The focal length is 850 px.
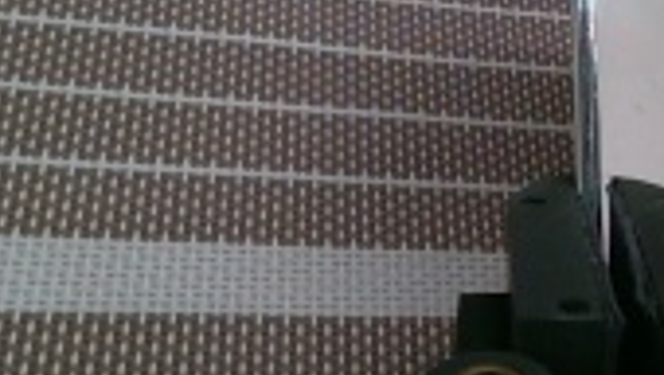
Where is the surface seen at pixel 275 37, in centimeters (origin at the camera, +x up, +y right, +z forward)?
(2.6, -0.9, 15.3)

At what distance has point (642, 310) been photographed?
7.6cm

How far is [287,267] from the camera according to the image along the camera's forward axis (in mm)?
133

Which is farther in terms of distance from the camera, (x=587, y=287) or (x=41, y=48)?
(x=41, y=48)

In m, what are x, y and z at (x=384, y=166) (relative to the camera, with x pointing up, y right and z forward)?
(0.004, 0.009, 0.143)

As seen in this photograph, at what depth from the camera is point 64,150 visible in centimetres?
13.8

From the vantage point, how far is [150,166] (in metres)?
0.138

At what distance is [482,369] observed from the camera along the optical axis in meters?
0.070

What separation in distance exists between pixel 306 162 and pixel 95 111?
0.108ft

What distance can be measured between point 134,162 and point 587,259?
0.260ft

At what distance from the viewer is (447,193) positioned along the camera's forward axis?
0.142 metres

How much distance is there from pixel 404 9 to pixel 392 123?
0.025m

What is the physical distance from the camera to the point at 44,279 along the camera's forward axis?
0.128 m

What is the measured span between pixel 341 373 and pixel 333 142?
0.039m

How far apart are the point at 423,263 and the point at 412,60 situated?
40 millimetres

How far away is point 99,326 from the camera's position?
12.6cm

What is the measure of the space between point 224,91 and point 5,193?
3.5 centimetres

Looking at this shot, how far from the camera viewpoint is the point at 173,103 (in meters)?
0.144

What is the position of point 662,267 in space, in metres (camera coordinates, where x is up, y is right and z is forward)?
(-0.008, 0.032, 0.079)

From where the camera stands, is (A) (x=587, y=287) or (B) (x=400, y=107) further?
(B) (x=400, y=107)
